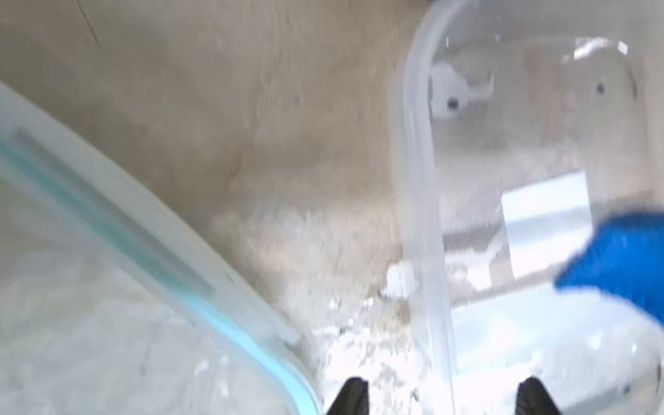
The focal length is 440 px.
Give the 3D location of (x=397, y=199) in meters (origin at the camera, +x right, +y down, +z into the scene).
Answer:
(0.026, -0.003, 0.175)

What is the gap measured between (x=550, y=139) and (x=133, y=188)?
0.159 meters

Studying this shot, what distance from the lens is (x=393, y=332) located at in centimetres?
18.0

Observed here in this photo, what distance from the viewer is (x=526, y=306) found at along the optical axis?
7.32 inches

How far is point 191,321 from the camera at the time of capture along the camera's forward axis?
171 mm

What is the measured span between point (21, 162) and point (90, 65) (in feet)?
0.109

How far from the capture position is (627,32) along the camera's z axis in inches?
7.03

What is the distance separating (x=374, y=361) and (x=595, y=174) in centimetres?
12.4

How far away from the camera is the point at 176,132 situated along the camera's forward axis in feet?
0.540

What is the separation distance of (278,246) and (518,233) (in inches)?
3.85

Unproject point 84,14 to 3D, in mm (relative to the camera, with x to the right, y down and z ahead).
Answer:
(-75, -58, 159)

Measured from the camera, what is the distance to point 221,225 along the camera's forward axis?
16.9cm

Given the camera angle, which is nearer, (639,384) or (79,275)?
(79,275)

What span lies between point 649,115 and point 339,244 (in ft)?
0.522

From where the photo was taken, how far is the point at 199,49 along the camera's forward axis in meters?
0.162

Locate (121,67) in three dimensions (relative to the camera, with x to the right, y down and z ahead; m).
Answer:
(-0.065, -0.043, 0.161)

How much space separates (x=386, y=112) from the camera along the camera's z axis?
0.561ft

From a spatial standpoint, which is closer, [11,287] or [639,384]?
[11,287]

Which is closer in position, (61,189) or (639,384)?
(61,189)

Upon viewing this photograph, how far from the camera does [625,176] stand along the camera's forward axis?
7.31 inches

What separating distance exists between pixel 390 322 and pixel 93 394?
0.315 feet
